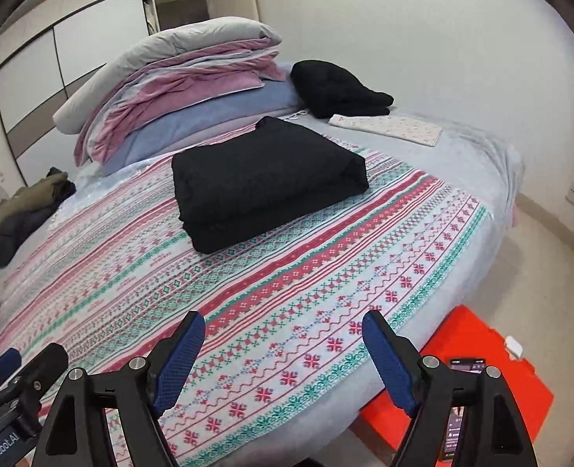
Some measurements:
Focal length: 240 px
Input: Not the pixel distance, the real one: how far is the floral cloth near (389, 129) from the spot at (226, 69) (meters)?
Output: 0.578 meters
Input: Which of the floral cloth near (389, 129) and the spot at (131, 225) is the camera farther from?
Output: The floral cloth near (389, 129)
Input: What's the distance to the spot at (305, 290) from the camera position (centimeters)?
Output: 27.6 centimeters
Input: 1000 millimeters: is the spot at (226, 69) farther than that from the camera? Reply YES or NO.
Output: NO
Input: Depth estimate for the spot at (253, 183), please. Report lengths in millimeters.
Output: 309 millimeters
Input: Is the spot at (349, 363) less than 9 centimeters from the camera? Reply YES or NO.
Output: NO
